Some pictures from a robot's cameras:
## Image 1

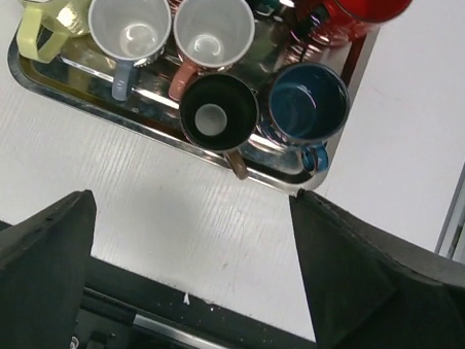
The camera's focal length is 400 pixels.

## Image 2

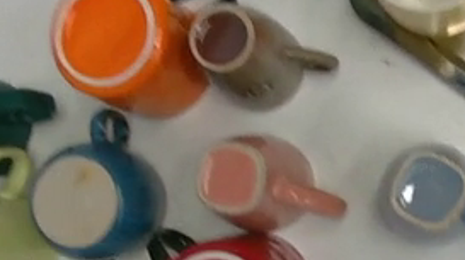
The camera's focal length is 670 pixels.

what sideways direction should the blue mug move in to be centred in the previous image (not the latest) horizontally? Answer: left
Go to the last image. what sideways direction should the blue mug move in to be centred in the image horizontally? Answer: right
